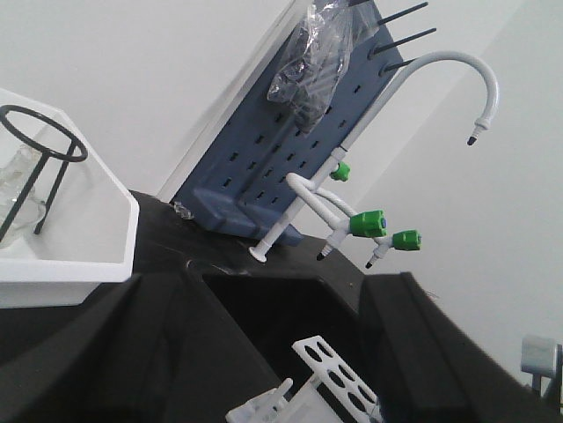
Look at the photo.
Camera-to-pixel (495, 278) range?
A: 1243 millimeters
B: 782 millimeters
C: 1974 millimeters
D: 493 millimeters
A
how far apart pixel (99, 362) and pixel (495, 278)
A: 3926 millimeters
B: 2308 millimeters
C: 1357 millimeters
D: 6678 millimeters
C
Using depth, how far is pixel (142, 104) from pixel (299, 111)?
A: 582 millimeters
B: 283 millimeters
B
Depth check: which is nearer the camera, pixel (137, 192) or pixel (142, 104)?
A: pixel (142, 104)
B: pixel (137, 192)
A
